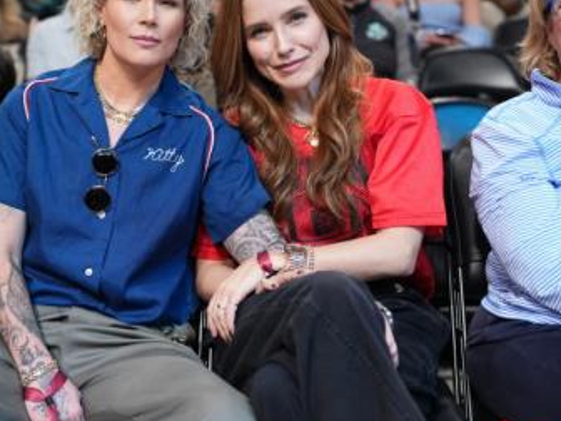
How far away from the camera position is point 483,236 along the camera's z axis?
2.88m

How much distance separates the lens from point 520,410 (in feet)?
8.04

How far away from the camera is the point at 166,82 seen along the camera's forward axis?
279 centimetres

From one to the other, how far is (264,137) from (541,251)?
703 mm

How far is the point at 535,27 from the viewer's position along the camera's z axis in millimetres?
2924

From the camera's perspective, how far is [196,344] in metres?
2.72

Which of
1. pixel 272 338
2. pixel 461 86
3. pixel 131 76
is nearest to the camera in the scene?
pixel 272 338

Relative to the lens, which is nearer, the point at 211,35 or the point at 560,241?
the point at 560,241

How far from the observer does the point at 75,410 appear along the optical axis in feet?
7.74

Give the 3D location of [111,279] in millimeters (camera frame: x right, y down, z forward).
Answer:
(-373, 153, 2556)

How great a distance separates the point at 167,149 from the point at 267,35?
0.39 m

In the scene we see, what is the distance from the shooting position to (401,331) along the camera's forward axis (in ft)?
8.44

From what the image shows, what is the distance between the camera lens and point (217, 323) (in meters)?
2.49

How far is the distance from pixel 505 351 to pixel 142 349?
0.78 metres

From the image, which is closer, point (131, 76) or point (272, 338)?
point (272, 338)

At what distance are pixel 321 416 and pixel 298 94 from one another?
98 centimetres

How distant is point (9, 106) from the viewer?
2700 mm

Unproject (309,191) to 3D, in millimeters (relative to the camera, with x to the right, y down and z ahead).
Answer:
(67, -45, 2713)

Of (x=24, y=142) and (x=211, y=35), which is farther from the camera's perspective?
(x=211, y=35)

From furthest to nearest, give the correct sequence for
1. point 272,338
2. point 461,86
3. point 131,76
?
point 461,86
point 131,76
point 272,338

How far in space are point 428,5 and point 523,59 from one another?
11.2 ft

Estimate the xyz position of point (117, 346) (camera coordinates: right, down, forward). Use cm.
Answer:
(-35, 30, 252)

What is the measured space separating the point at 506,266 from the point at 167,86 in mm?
893
